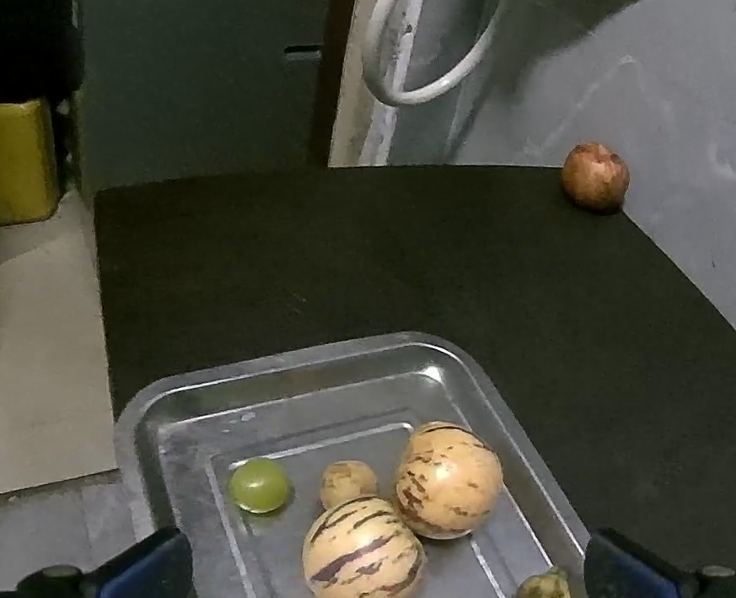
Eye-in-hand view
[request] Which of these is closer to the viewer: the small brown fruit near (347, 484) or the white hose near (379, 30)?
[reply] The small brown fruit
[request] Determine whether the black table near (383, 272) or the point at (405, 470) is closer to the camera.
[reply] The point at (405, 470)
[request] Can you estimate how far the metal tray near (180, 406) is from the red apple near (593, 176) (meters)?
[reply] 0.410 metres
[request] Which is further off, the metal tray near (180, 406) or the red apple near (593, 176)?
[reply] The red apple
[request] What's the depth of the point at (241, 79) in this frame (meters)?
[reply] 1.086 metres
